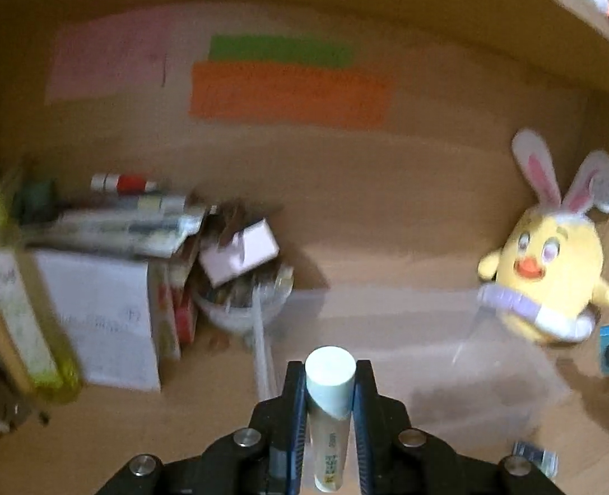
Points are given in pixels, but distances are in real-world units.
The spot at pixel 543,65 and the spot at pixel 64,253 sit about 54 cm from each other.
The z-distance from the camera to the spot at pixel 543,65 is 31 cm.
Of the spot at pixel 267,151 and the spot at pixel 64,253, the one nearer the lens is the spot at pixel 64,253.
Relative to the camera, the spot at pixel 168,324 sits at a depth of 31 cm.
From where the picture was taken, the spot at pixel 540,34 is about 24 cm away.
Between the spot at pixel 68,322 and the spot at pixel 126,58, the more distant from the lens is the spot at pixel 126,58.
